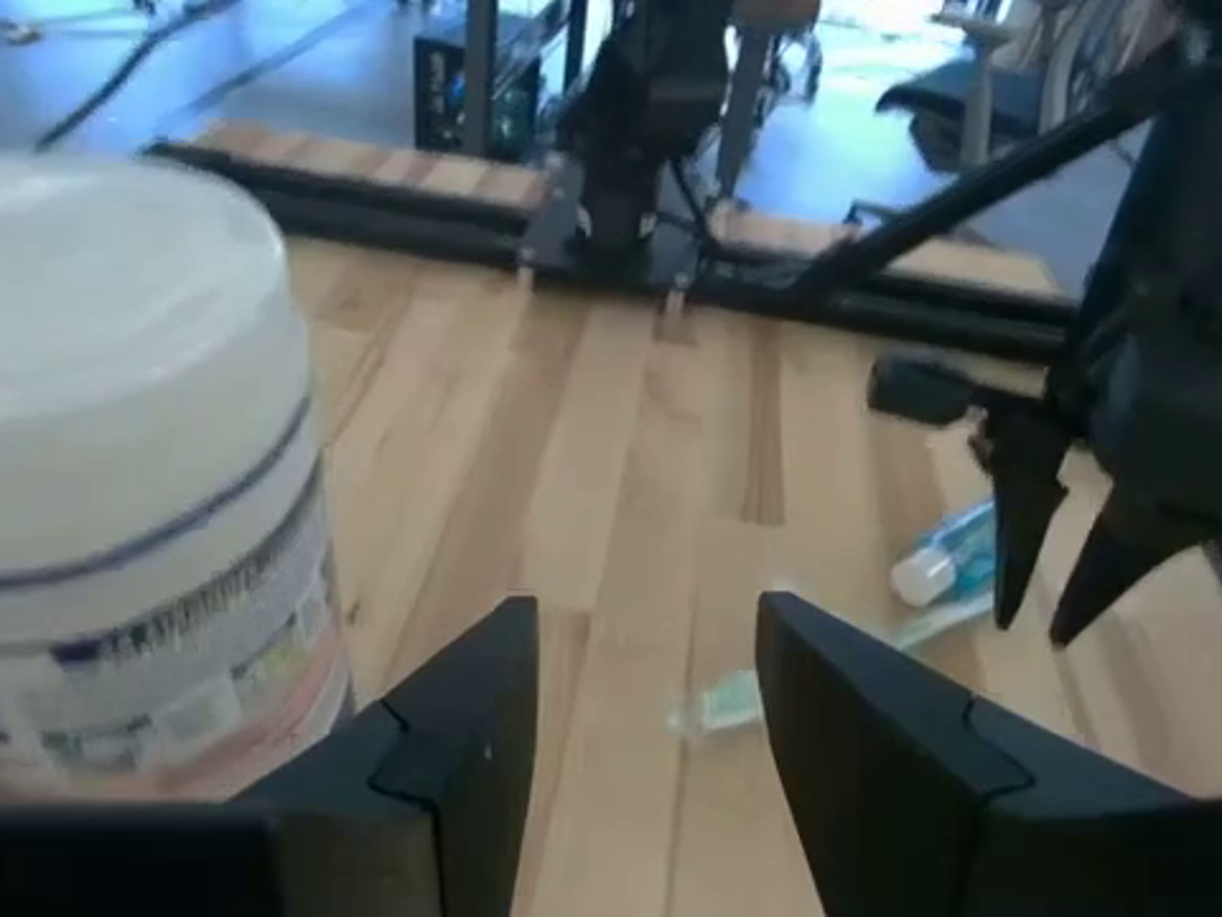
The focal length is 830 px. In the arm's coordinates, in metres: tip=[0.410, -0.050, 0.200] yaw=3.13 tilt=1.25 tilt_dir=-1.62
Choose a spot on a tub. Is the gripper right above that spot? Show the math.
Tub: at (42, 485)
Going straight down, the gripper lands: below the picture
Offset right in the picture: about -0.096 m
Offset up in the picture: about 0.026 m
Picture right, in the arm's axes = (cos(yaw), sin(yaw)) = (cos(3.13), sin(3.13)) = (-1.000, 0.012)
Picture up, in the arm's axes = (-sin(yaw), cos(yaw)) = (-0.012, -1.000)
Move = offset right * picture right + offset up * picture up = -0.096 * (-1.000, 0.012) + 0.026 * (-0.012, -1.000) = (0.096, -0.027) m
New position = tip + move = (0.410, -0.050) + (0.096, -0.027) = (0.506, -0.077) m
Distance to move = sqrt(0.096^2 + (-0.027)^2) = 0.100 m
Lined up (within 0.02 m)? 0.100 >= 0.02, so no
